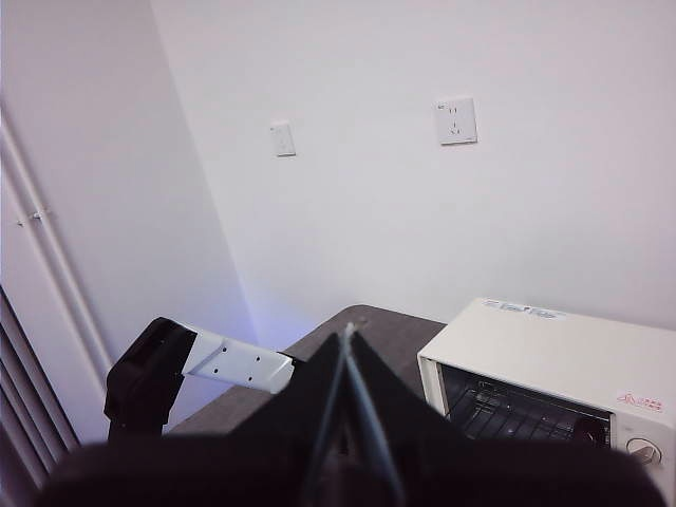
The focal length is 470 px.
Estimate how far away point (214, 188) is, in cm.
160.4
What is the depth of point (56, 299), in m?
1.37
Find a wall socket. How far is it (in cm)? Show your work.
Position in the image: (456, 121)
Opposite edges: (453, 100), (457, 143)
Size in pixels = sqrt((457 - 453)^2 + (143 - 100)^2) = 43 px
Real size ≈ 8.4 cm
Distance from the camera = focal length * real size / size in pixels = 470 * 8.4 / 43 = 91.8 cm
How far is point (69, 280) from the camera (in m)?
1.39
